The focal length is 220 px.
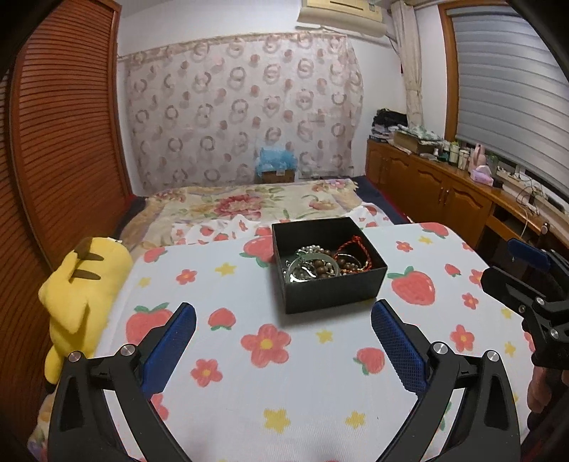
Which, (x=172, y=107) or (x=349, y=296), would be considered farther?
(x=172, y=107)

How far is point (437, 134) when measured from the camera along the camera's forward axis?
147.1 centimetres

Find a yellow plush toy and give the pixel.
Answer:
(85, 291)

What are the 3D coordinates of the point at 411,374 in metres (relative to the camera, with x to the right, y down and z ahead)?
(0.048, 0.050, 0.060)

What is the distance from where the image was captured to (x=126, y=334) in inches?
8.72

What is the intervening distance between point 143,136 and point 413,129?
244.6cm

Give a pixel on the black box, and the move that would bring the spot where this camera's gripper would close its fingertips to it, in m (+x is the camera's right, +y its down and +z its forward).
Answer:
(329, 264), offset (0.064, -0.002, 0.178)

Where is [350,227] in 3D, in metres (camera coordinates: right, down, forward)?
(0.106, -0.023, 0.338)

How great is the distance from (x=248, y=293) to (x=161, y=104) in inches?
82.72

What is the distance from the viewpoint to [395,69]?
157.2 cm

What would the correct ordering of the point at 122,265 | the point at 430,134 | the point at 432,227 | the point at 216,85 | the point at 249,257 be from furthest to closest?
1. the point at 216,85
2. the point at 430,134
3. the point at 122,265
4. the point at 432,227
5. the point at 249,257

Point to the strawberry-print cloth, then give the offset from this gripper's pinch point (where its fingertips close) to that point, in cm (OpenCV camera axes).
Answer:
[284, 391], offset (0.1, 11.3, 5.1)

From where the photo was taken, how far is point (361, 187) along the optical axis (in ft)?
4.47

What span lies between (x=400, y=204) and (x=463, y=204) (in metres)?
0.72

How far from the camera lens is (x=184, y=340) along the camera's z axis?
0.09m

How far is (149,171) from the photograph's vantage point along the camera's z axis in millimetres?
1818

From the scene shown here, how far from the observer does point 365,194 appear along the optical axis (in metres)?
1.27

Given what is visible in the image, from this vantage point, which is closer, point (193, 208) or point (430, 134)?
point (193, 208)

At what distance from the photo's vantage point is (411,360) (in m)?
0.06

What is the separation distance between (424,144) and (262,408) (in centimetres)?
184.6
